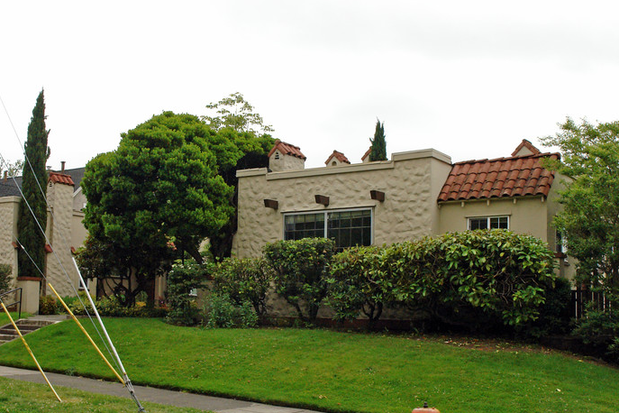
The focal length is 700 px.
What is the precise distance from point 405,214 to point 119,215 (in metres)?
8.41

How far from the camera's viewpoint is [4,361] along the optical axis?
1615cm

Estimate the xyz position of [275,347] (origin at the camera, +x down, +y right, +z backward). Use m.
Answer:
(3.12, -0.76, -15.32)

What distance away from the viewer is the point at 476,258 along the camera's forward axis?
1524 centimetres

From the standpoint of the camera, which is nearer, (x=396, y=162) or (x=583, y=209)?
(x=583, y=209)

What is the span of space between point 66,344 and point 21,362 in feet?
4.00

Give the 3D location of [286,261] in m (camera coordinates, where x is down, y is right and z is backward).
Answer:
(1.46, -0.62, -18.32)

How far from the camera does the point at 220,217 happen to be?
66.9 ft

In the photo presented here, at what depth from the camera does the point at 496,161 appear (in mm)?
18920

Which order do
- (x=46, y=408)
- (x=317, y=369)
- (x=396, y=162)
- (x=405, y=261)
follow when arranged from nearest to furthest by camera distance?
(x=46, y=408)
(x=317, y=369)
(x=405, y=261)
(x=396, y=162)

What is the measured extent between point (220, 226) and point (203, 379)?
7434 millimetres

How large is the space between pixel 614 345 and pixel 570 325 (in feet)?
4.37

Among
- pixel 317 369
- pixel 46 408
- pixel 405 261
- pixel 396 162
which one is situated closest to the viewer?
pixel 46 408

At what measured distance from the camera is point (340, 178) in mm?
19828

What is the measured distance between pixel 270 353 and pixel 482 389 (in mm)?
4795

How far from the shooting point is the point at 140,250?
22014mm

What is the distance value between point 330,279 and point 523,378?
604 cm

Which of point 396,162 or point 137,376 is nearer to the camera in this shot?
point 137,376

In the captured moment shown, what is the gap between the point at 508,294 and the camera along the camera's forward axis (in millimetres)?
15087

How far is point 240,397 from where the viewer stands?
40.2ft

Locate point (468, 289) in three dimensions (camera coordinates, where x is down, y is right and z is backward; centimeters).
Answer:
(177, 338, -1515)

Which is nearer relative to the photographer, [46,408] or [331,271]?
[46,408]

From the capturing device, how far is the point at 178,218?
19.9 meters
